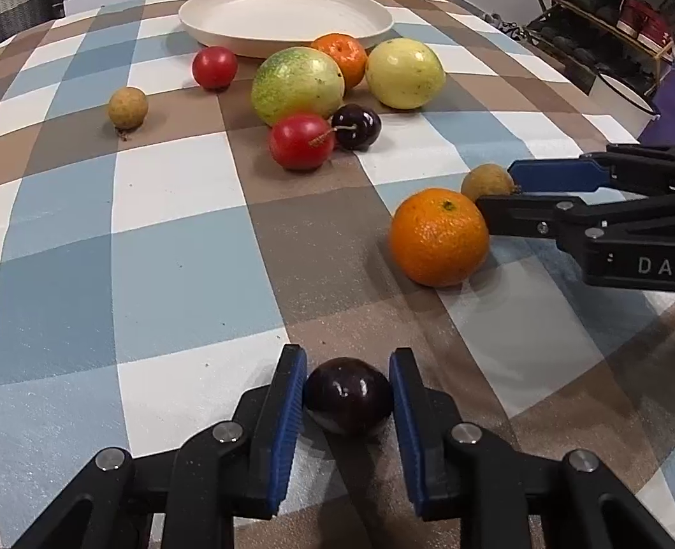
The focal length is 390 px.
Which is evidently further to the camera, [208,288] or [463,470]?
[208,288]

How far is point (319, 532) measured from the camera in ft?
0.34

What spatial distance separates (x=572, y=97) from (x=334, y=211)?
32.5cm

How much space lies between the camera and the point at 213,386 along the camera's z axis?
0.13m

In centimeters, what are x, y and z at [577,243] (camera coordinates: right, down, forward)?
(8.7, -1.0, 12.3)

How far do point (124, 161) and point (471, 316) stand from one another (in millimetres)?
191

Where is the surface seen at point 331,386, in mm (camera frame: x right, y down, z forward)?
(-2, 32, 108)

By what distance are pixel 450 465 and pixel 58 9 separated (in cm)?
191.7

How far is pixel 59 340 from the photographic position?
0.12 m

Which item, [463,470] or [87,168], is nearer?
[463,470]

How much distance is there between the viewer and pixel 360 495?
111 mm

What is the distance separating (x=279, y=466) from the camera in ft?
0.25

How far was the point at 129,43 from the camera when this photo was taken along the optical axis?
28.0cm

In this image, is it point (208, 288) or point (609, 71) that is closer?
point (208, 288)

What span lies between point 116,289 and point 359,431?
0.11 m

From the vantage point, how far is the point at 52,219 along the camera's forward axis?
157 mm

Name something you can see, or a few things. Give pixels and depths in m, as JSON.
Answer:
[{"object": "small brown fruit", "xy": [127, 107], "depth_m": 0.187}, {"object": "dark cherry", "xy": [348, 396], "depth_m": 0.106}]

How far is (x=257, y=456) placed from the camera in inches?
2.95
